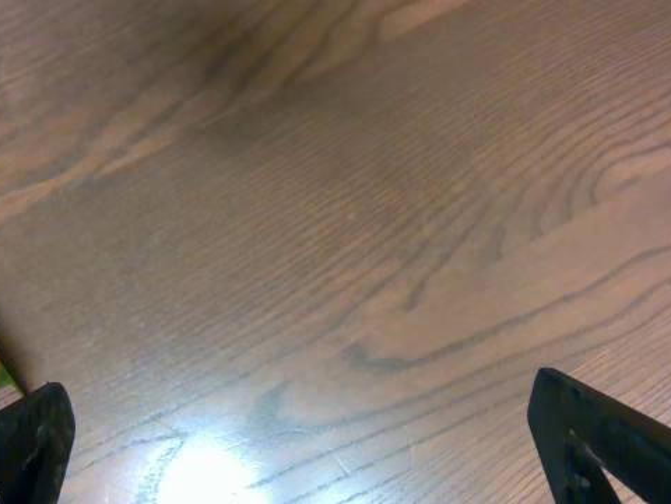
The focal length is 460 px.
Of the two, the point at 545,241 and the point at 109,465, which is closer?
the point at 109,465

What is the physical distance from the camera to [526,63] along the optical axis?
1.161ft

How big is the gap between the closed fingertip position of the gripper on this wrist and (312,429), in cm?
23.0

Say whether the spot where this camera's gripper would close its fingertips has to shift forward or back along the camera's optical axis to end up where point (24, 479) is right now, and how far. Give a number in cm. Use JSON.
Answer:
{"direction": "back", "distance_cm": 1.7}

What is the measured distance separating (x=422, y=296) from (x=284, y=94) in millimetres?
172

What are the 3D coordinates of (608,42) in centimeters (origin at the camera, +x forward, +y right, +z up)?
(36.8, 20.9, 16.1)

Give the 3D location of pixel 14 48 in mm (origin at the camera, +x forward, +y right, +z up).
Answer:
(282, -215, 137)

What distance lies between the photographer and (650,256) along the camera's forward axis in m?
0.365

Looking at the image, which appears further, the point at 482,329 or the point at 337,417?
the point at 482,329

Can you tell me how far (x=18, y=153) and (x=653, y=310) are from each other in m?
0.468

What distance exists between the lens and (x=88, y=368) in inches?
11.08

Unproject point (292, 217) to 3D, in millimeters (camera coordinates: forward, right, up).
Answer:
(313, -30, 24)

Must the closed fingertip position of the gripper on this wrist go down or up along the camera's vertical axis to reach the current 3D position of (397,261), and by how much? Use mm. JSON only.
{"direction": "up", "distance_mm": 28}

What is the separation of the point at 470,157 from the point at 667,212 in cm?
16.2

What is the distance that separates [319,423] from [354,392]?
0.104ft

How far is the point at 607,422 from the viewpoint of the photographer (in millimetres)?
77

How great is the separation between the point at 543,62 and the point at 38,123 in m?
0.366

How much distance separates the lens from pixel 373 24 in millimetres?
332

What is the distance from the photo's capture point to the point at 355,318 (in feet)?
1.042

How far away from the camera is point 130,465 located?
28.4 centimetres

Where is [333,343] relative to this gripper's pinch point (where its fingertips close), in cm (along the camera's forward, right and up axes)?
(21.9, 0.8, -2.9)

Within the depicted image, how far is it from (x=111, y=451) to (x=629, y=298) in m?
0.385

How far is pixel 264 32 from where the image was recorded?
0.316 m

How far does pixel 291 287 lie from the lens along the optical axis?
0.310 meters
